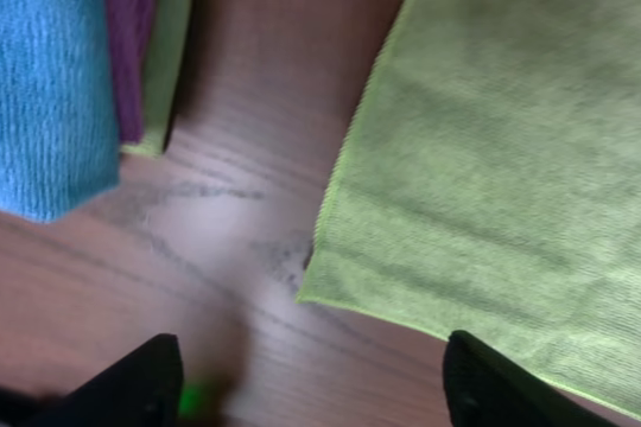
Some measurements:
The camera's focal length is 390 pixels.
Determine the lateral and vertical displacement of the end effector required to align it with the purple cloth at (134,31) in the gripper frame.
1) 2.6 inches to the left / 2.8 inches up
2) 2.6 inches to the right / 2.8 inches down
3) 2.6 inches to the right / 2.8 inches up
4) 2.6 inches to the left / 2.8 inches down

1

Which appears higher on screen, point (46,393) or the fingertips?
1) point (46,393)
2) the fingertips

2

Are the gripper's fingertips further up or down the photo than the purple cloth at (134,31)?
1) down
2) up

1

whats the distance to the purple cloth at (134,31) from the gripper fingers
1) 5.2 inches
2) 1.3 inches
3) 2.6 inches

1

